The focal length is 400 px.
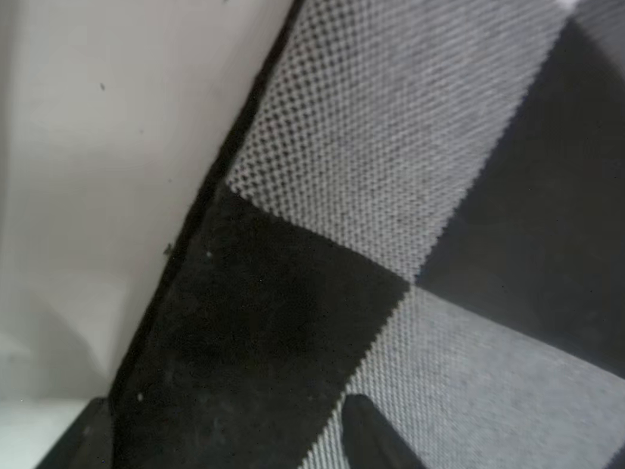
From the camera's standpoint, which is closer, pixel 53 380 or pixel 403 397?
pixel 53 380

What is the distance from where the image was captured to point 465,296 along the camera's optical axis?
132 mm

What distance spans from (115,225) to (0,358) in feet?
0.12

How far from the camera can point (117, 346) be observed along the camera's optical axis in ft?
0.31

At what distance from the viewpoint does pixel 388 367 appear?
5.15 inches

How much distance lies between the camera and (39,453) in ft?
0.31

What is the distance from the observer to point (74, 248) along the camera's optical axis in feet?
0.26

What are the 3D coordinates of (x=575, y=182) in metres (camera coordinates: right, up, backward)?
(0.075, 0.016, -0.134)

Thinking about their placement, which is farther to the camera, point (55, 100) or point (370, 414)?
point (370, 414)

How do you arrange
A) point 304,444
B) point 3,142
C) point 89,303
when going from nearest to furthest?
point 3,142, point 89,303, point 304,444

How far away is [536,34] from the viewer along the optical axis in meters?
0.11

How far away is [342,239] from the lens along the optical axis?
10.4cm

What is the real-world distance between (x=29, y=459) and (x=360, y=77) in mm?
117

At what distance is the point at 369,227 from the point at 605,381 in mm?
140

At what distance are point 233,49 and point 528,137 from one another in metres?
0.08

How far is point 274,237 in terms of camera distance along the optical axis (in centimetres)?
9.3

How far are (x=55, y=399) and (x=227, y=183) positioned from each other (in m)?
0.07

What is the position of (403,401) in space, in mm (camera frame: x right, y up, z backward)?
(26, -48, -140)

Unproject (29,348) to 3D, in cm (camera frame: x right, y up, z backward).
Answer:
(-6.4, -2.5, -8.3)

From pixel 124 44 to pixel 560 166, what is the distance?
0.399ft

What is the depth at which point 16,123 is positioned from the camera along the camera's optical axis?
0.07m

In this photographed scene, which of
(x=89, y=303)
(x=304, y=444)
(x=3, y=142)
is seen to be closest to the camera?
(x=3, y=142)

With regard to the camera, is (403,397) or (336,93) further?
(403,397)
